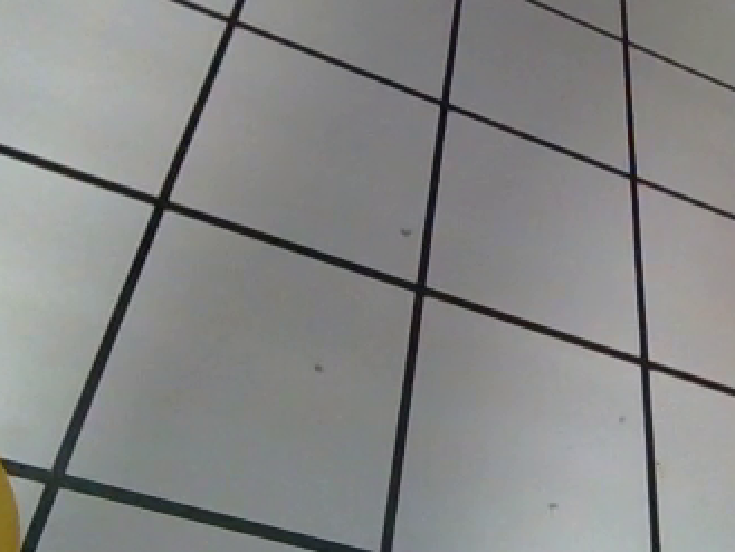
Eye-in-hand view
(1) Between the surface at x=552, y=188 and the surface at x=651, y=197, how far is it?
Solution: 5.5 centimeters
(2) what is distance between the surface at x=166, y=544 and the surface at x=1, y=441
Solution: 5.4 centimeters
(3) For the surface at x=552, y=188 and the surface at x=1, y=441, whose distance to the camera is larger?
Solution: the surface at x=552, y=188
